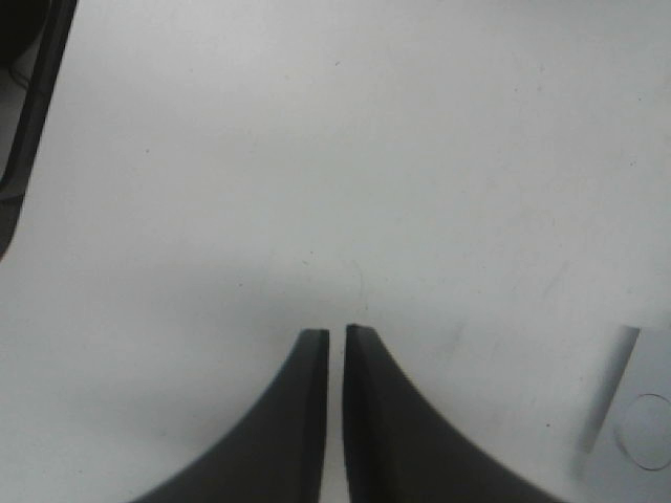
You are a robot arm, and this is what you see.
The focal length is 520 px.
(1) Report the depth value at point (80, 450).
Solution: approximately 25.6 cm
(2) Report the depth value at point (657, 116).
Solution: approximately 28.1 cm
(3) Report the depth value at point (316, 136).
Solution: approximately 25.2 cm
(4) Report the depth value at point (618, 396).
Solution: approximately 30.2 cm
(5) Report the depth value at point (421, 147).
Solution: approximately 26.2 cm
